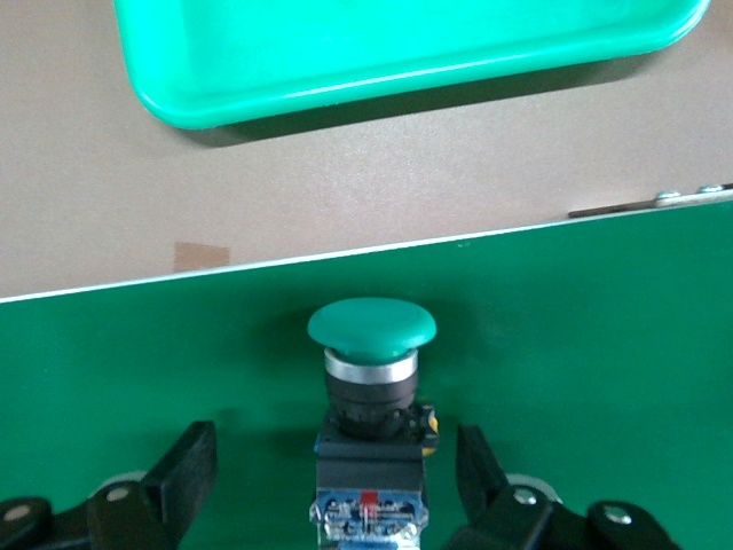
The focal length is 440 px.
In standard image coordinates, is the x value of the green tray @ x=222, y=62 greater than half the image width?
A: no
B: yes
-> A
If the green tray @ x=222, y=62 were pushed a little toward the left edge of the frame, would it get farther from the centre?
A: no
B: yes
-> B
